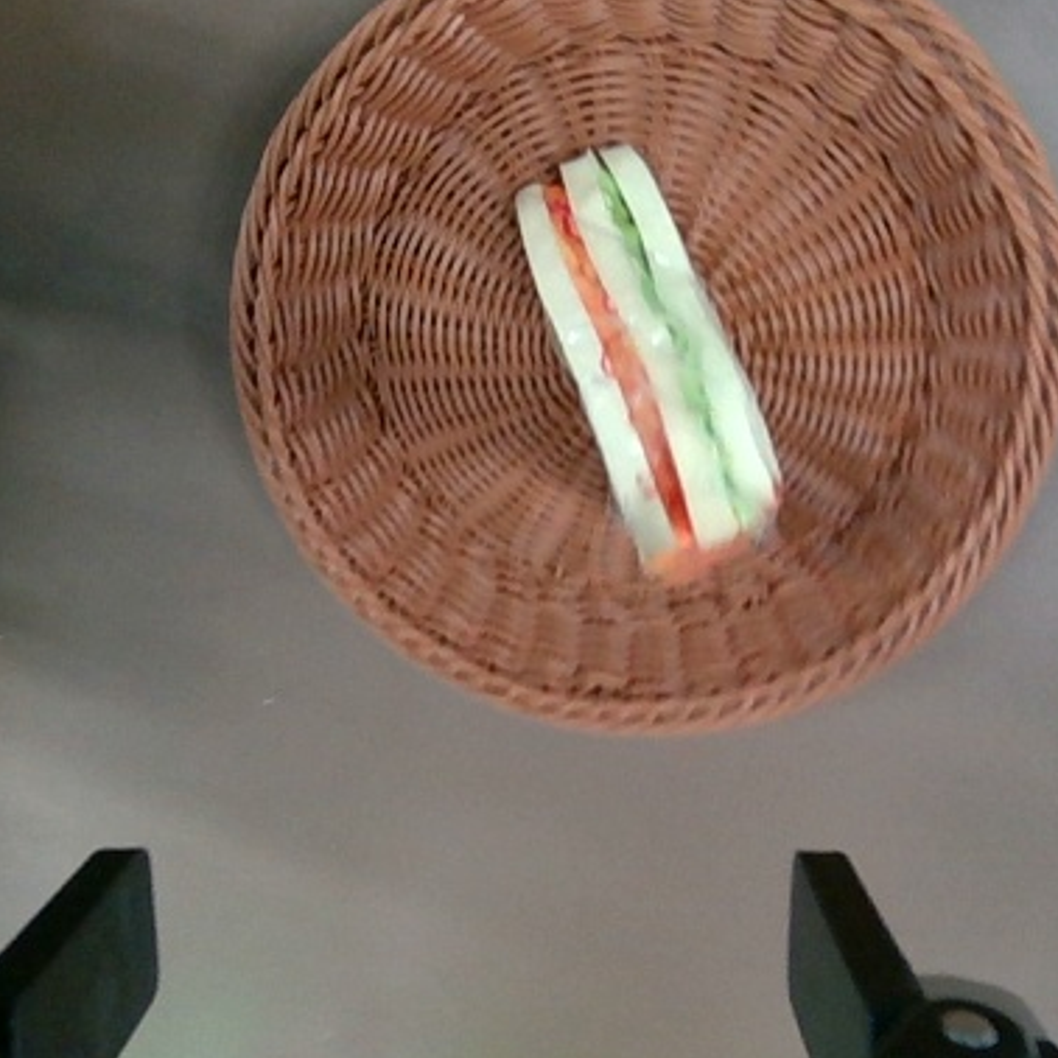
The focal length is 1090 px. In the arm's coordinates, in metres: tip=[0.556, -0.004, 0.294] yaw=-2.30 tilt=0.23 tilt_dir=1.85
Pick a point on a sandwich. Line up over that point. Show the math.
Sandwich: pixel (645, 362)
Going straight down, the gripper lands at: (615, 391)
Error right in the image ~ 0.016 m
Error up in the image ~ 0.032 m
Image right, in the arm's axes = (cos(yaw), sin(yaw)) = (cos(-2.30), sin(-2.30)) = (-0.666, -0.746)
Image up, in the arm's axes = (-sin(yaw), cos(yaw)) = (0.746, -0.666)
Move = error right * image right + error up * image up = 0.016 * (-0.666, -0.746) + 0.032 * (0.746, -0.666) = (0.013, -0.033) m
New position = tip + move = (0.556, -0.004) + (0.013, -0.033) = (0.569, -0.037) m
Distance to move = sqrt(0.013**2 + (-0.033)**2) = 0.035 m
Lined up before moving (within 0.02 m)? 0.035 >= 0.02, so no
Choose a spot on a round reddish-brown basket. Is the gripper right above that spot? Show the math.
Round reddish-brown basket: pixel (362, 169)
Going straight down, the gripper lands at: (615, 391)
Error right in the image ~ -0.089 m
Error up in the image ~ 0.088 m
Image right, in the arm's axes = (cos(yaw), sin(yaw)) = (cos(-2.30), sin(-2.30)) = (-0.666, -0.746)
Image up, in the arm's axes = (-sin(yaw), cos(yaw)) = (0.746, -0.666)
Move = error right * image right + error up * image up = -0.089 * (-0.666, -0.746) + 0.088 * (0.746, -0.666) = (0.125, 0.008) m
New position = tip + move = (0.556, -0.004) + (0.125, 0.008) = (0.681, 0.004) m
Distance to move = sqrt(0.125**2 + 0.008**2) = 0.125 m
Lined up (within 0.02 m)? 0.125 >= 0.02, so no
